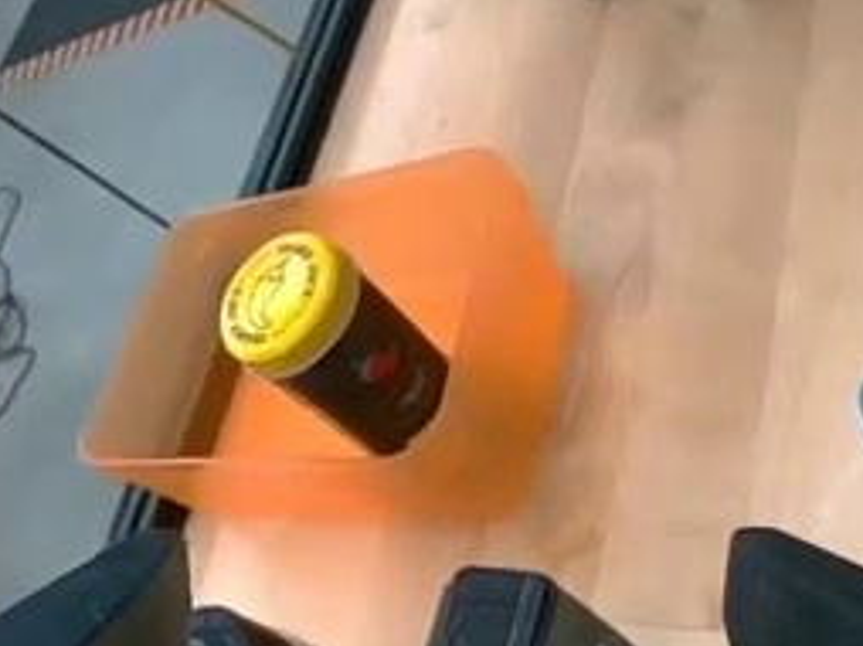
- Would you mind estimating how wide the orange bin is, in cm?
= 13.4
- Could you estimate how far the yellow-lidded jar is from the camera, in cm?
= 34.1
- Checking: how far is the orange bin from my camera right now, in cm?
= 50.1
